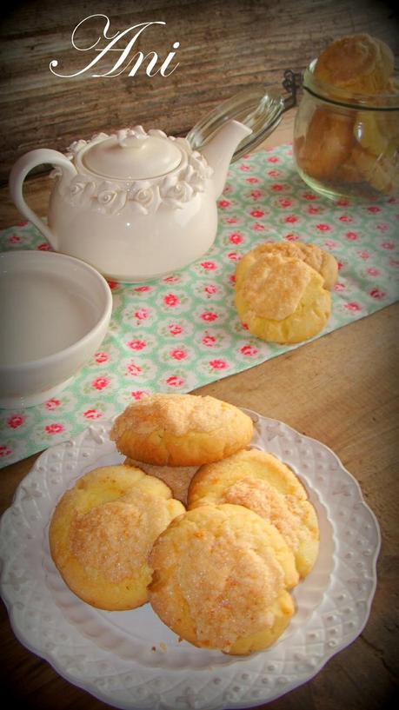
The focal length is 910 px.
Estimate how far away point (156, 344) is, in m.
0.727
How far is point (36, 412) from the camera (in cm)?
67.0
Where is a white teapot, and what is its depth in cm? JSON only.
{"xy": [133, 198], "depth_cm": 71.8}
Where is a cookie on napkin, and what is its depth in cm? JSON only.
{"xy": [281, 297], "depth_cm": 70.7}
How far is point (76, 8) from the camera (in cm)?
88.5
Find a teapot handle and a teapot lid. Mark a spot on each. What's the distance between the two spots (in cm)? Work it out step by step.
Teapot handle: pixel (21, 176), depth ≈ 71.8 cm
Teapot lid: pixel (132, 155), depth ≈ 72.8 cm
Difference in the image plane ≈ 8.9 cm
Depth difference = 72.8 − 71.8 = 1.0 cm
Distance = √(difference in the image plane² + depth difference²) = √(8.9² + 1.0²) = 9.0 cm
